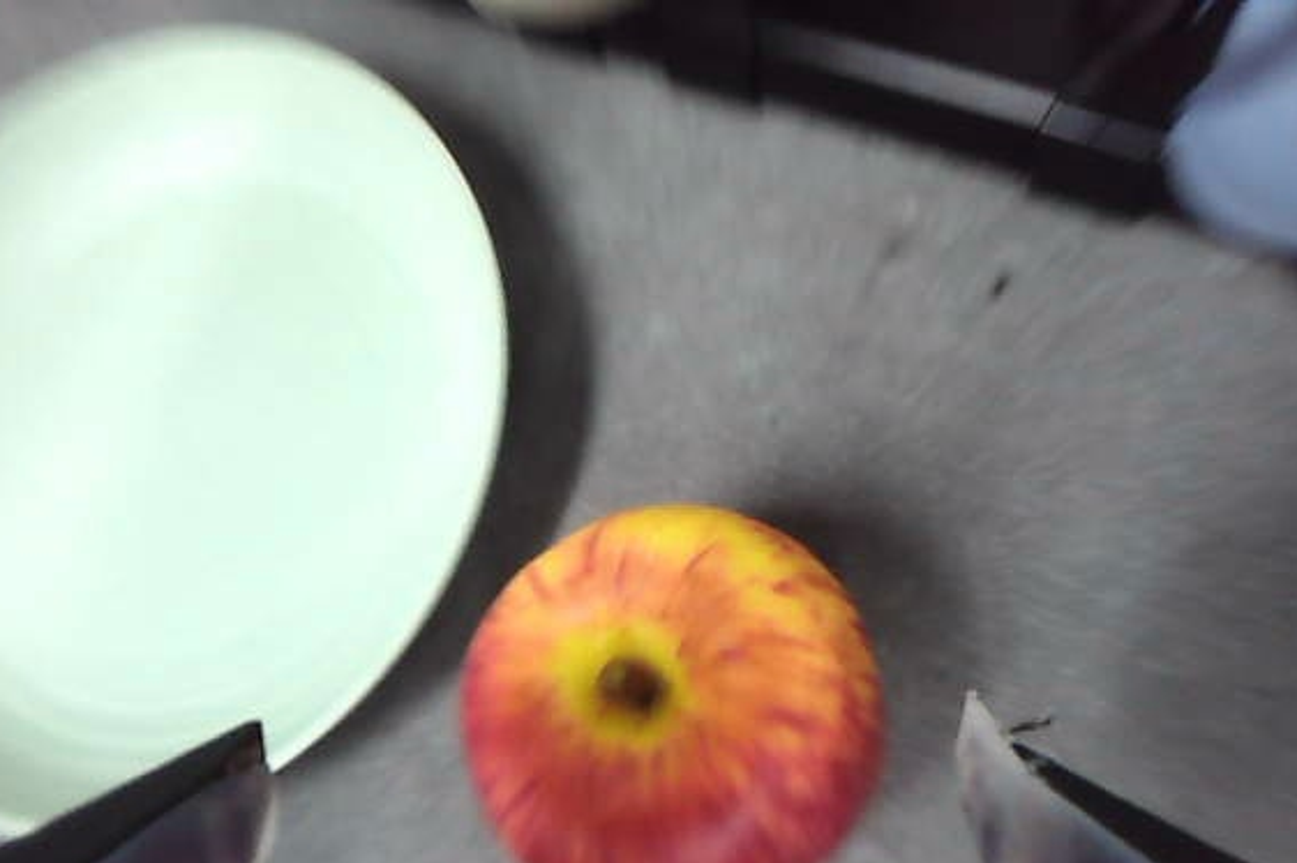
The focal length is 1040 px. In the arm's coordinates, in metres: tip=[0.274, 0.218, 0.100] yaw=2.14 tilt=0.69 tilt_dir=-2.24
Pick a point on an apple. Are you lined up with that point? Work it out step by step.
Apple: at (672, 704)
Where the gripper would land if it went straight down: (670, 767)
Gap right in the image ≈ 0.000 m
Gap up in the image ≈ 0.009 m
Image right, in the arm's axes = (cos(yaw), sin(yaw)) = (cos(2.14), sin(2.14)) = (-0.539, 0.842)
Image up, in the arm's axes = (-sin(yaw), cos(yaw)) = (-0.842, -0.539)
Move = gap right × image right + gap up × image up = 0.000 × (-0.539, 0.842) + 0.009 × (-0.842, -0.539) = (-0.008, -0.005) m
Goal = tip + move = (0.274, 0.218) + (-0.008, -0.005) = (0.266, 0.213) m
Length of the move = √((-0.008)² + (-0.005)²) = 0.009 m
Lined up (within 0.02 m)? 0.009 < 0.02, so yes
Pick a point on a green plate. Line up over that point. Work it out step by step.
Green plate: at (146, 393)
Where the gripper would land if it went straight down: (670, 767)
Gap right in the image ≈ -0.149 m
Gap up in the image ≈ 0.100 m
Image right, in the arm's axes = (cos(yaw), sin(yaw)) = (cos(2.14), sin(2.14)) = (-0.539, 0.842)
Image up, in the arm's axes = (-sin(yaw), cos(yaw)) = (-0.842, -0.539)
Move = gap right × image right + gap up × image up = -0.149 × (-0.539, 0.842) + 0.100 × (-0.842, -0.539) = (-0.004, -0.179) m
Goal = tip + move = (0.274, 0.218) + (-0.004, -0.179) = (0.270, 0.039) m
Length of the move = √((-0.004)² + (-0.179)²) = 0.179 m
Lined up to begin with (within 0.02 m)? 0.179 ≥ 0.02, so no
